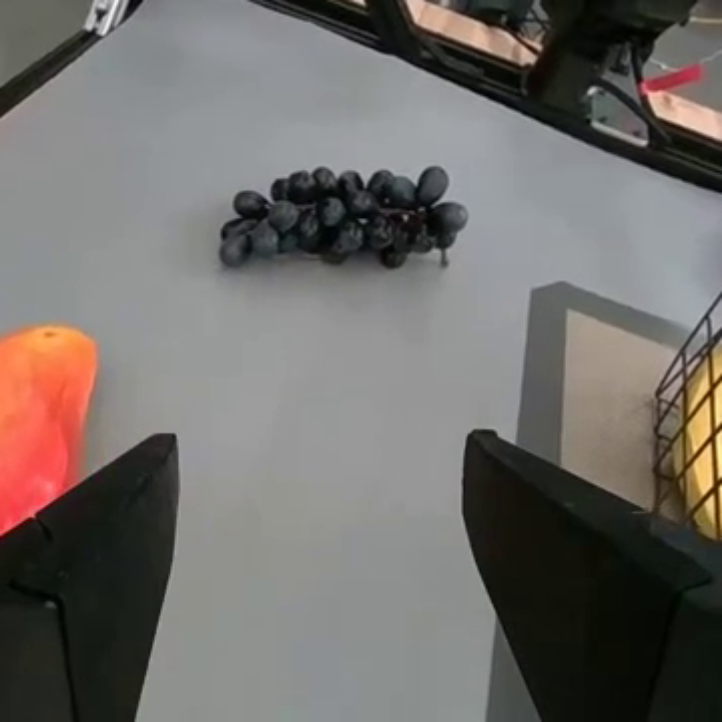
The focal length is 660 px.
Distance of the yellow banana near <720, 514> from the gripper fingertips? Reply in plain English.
24.1 centimeters.
